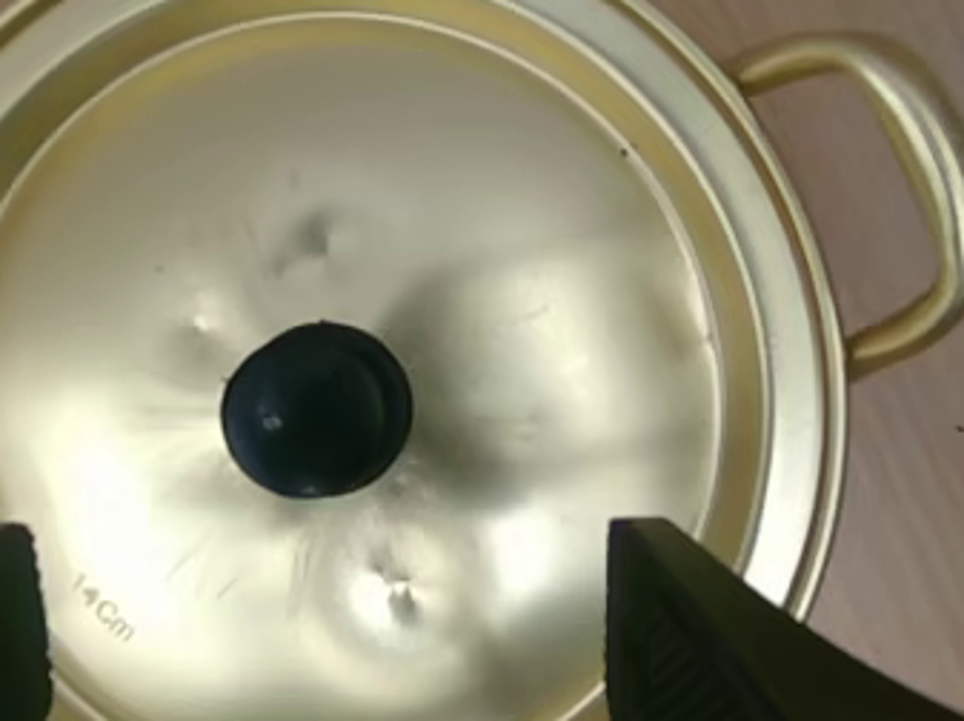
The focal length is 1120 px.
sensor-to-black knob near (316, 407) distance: 15.9 cm.
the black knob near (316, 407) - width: 2.8 cm.
